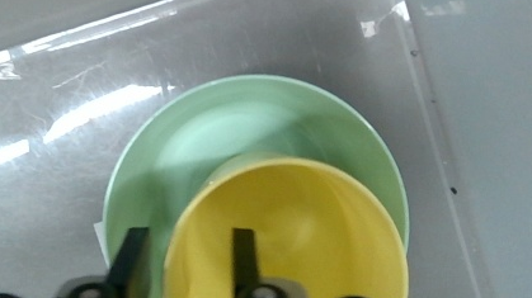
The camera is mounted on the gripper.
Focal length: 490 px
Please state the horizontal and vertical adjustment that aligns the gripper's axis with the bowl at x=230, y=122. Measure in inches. Right 0.6 inches, up 1.6 inches.
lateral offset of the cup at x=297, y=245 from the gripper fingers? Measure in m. Right 0.045 metres.
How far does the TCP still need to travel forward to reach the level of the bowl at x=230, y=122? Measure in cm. 7.7 centimetres.
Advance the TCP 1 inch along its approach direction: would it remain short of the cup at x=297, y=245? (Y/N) Y.
